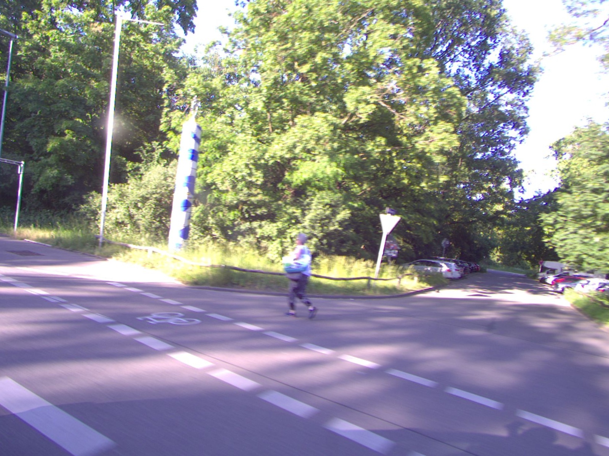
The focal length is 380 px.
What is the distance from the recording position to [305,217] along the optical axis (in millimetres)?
14886

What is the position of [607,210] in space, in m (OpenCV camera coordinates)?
(11.92, -0.66, 15.61)

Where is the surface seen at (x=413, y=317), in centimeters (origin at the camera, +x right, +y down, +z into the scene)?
(274, 220, 963)

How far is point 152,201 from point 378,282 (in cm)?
988

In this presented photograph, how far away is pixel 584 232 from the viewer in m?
16.5

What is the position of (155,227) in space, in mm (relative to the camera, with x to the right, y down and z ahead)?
(-6389, -27, 15676)

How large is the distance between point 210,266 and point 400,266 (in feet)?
56.1

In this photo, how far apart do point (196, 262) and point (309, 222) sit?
5.33 meters

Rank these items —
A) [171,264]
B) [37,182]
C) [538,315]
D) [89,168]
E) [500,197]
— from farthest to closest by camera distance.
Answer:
[500,197]
[89,168]
[37,182]
[538,315]
[171,264]

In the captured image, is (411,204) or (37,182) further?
(411,204)

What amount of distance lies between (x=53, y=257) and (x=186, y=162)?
5186 millimetres

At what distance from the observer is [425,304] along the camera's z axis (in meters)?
13.0

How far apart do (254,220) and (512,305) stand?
37.2 ft

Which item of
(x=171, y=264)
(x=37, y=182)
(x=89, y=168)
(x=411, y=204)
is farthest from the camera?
(x=411, y=204)

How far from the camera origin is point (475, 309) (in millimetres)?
13091

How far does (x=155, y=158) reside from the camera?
17616 millimetres

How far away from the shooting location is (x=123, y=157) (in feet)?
67.3

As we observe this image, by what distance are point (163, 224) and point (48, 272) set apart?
23.8 ft

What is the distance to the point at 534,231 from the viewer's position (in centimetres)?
5391

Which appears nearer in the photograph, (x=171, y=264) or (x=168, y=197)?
(x=171, y=264)

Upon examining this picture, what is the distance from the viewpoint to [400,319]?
8974mm

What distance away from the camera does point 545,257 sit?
191 ft

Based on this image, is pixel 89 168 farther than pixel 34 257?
Yes
